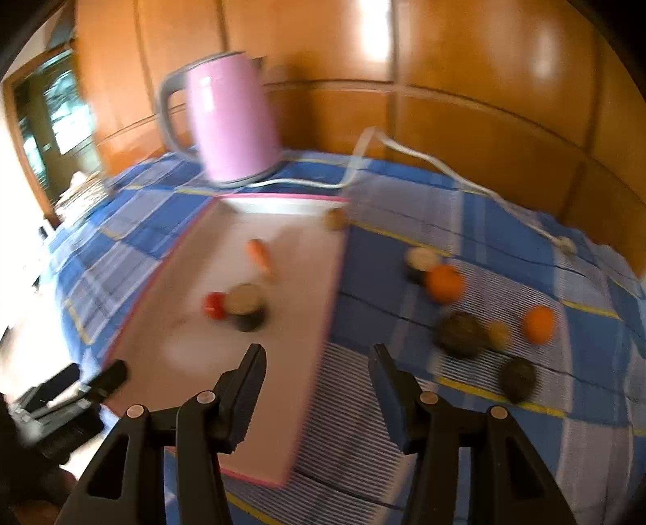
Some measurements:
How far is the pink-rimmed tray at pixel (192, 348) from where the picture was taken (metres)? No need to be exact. The camera is 0.19 m from the pink-rimmed tray at pixel (192, 348).
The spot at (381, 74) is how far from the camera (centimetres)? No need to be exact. It's roughly 34 cm from the lens.
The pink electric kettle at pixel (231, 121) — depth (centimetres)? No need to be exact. Looks like 33 cm.
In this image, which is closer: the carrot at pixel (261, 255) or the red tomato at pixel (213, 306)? The red tomato.
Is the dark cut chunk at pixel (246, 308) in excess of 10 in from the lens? nope
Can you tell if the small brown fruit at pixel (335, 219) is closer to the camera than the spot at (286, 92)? yep
